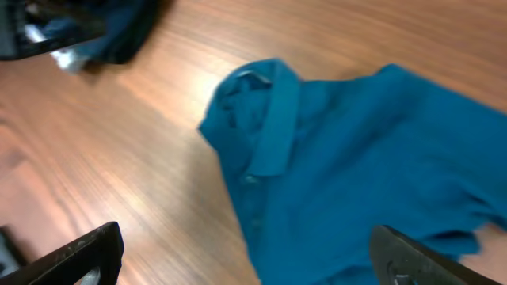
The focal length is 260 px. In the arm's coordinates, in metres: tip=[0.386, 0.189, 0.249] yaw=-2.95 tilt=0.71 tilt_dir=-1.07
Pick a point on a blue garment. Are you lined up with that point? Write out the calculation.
Blue garment: at (367, 151)
Where the gripper would land, going straight down: (298, 214)
Error right in the image ≈ 0.081 m
Error up in the image ≈ 0.073 m
Image right, in the arm's axes = (cos(yaw), sin(yaw)) = (cos(-2.95), sin(-2.95)) = (-0.982, -0.190)
Image up, in the arm's axes = (-sin(yaw), cos(yaw)) = (0.190, -0.982)
Move = error right × image right + error up × image up = 0.081 × (-0.982, -0.190) + 0.073 × (0.190, -0.982) = (-0.066, -0.087) m
New position = tip + move = (0.386, 0.189) + (-0.066, -0.087) = (0.320, 0.102) m
Length of the move = √((-0.066)² + (-0.087)²) = 0.109 m
Lined up (within 0.02 m)? 0.109 ≥ 0.02, so no
